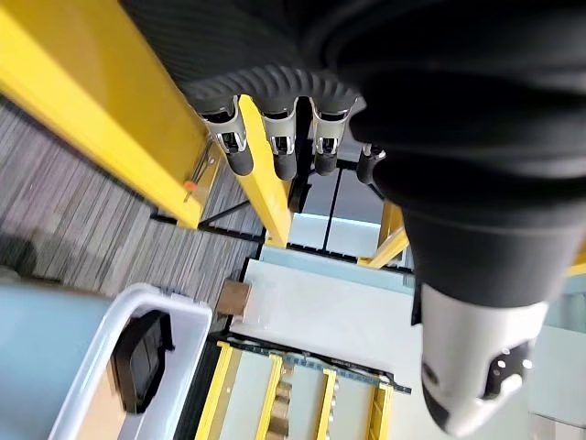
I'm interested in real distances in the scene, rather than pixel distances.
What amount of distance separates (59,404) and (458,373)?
19.24 inches

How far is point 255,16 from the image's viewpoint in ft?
0.198

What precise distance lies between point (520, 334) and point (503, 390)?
16 mm

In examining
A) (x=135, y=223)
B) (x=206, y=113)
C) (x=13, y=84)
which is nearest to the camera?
(x=206, y=113)

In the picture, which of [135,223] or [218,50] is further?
[135,223]

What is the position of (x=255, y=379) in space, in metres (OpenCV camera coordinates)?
(-0.272, 0.893, 1.800)

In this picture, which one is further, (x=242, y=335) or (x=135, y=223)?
(x=242, y=335)

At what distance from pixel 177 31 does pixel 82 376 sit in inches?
17.88

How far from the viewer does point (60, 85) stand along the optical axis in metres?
0.495

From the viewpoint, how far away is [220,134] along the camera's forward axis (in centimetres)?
13.6

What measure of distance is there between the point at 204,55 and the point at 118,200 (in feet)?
3.049

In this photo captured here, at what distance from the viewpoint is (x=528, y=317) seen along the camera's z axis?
0.199 feet

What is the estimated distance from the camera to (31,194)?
62.6cm

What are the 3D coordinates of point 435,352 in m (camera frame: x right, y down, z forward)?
(0.036, 0.030, 0.076)

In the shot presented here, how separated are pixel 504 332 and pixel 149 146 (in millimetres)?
804

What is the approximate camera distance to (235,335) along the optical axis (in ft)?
5.993

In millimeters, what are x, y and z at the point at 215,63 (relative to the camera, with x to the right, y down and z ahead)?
(-22, -45, 75)

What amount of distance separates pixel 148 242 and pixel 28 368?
25.93 inches

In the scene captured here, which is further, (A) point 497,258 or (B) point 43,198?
(B) point 43,198

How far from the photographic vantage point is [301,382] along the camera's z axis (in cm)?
174.7

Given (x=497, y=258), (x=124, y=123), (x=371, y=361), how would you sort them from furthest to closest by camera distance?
(x=371, y=361)
(x=124, y=123)
(x=497, y=258)

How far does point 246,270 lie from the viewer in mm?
1973

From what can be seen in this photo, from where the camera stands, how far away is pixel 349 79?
5.9cm
